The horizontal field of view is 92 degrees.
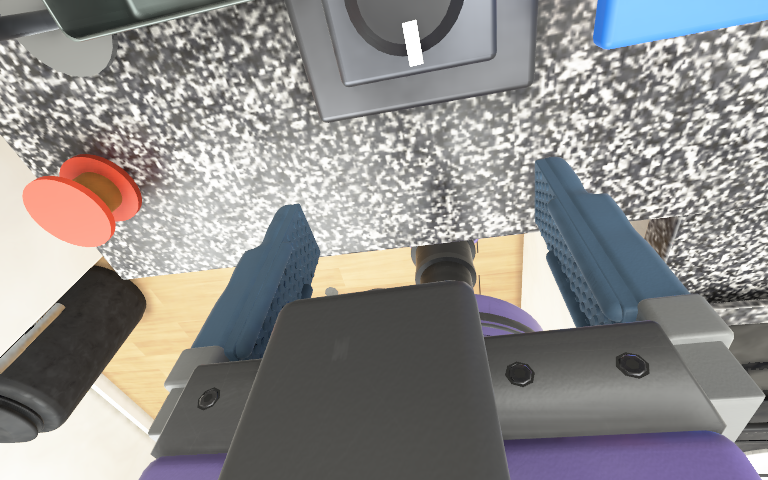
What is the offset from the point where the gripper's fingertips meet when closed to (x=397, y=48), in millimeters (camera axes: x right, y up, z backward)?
(-6, 100, -62)

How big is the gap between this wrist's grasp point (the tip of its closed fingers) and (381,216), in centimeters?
30.5

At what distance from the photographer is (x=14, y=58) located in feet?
1.216

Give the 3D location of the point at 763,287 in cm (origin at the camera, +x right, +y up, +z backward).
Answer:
(54.5, -6.8, -53.4)

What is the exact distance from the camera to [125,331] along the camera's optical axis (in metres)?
1.885

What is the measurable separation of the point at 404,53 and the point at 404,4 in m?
0.026

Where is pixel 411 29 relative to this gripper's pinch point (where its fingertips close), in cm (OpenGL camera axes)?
(0.2, 10.6, -5.2)

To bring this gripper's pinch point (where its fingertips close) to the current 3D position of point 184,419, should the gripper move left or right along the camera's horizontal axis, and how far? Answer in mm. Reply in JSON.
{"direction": "left", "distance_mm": 53}

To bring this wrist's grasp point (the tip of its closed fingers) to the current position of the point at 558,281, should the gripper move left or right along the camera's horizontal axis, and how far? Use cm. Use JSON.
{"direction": "right", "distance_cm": 4.4}

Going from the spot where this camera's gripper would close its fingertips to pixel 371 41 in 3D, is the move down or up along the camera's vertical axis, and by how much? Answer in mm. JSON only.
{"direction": "up", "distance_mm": 105}

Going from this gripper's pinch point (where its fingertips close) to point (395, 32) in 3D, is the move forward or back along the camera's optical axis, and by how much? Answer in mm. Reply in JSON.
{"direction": "forward", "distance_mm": 54}

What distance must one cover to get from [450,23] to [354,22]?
0.055m

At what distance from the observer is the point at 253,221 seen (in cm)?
47.8

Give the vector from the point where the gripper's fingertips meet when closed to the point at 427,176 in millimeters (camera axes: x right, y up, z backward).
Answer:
(36, 60, -266)

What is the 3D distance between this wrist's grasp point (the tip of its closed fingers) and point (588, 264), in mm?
76

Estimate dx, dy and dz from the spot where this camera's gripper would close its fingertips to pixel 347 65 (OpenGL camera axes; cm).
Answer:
(-4.1, 12.0, -12.4)

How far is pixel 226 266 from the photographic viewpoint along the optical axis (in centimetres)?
52.9

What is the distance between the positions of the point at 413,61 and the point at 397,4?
0.030 meters

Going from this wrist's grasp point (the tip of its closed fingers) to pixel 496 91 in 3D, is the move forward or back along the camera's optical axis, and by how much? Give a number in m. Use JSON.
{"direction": "forward", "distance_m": 0.174}

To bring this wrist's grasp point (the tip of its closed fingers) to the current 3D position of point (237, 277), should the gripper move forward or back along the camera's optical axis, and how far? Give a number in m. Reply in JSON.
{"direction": "back", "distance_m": 0.033}
